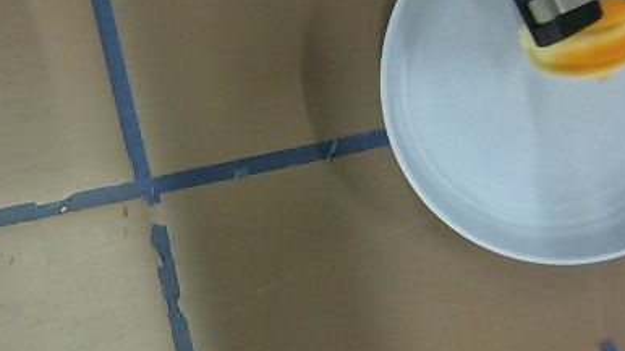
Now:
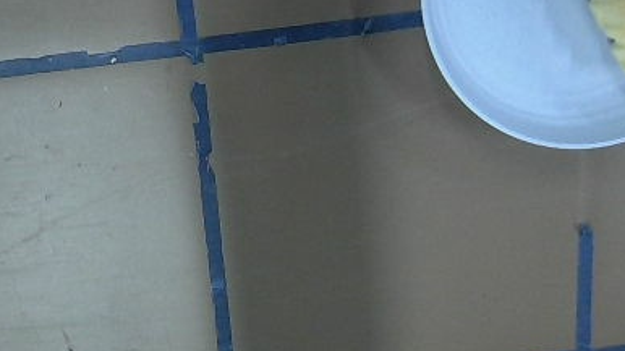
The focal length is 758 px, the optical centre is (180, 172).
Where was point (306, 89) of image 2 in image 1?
[274, 222]
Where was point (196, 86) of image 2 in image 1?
[156, 228]
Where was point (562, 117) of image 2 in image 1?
[559, 227]
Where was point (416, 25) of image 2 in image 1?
[383, 144]
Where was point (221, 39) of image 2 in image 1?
[177, 177]
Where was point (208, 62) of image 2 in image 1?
[165, 202]
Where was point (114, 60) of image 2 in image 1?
[64, 209]
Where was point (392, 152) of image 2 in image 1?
[377, 281]
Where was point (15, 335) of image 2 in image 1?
out of view
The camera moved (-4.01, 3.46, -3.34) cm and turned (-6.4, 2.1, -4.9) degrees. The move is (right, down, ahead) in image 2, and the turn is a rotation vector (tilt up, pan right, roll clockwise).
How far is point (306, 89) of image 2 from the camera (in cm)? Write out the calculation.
Match in image 1: (274, 222)
Lens distortion: small
Corrected for the turn = (274, 222) rotated by (6.4, -2.1, 4.9) degrees = (245, 144)
Parallax in x = 245 - 306 = -61 px
Pixels from centre = 245 - 180 = 65 px
Depth = (focal length · move right - pixels from centre · move ahead) / parallax = (758 · (-4.01) - 65 · (-3.34)) / (-61) = (-3039.58 - (-217.1)) / (-61) = -2822.48 / (-61) = 46.3 cm
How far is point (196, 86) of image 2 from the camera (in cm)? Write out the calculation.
Match in image 1: (156, 228)
Lens distortion: small
Corrected for the turn = (156, 228) rotated by (6.4, -2.1, 4.9) degrees = (127, 140)
Parallax in x = 127 - 196 = -69 px
Pixels from centre = 127 - 180 = -53 px
Depth = (focal length · move right - pixels from centre · move ahead) / parallax = (758 · (-4.01) - (-53) · (-3.34)) / (-69) = (-3039.58 - 177.02) / (-69) = -3216.6 / (-69) = 46.6 cm
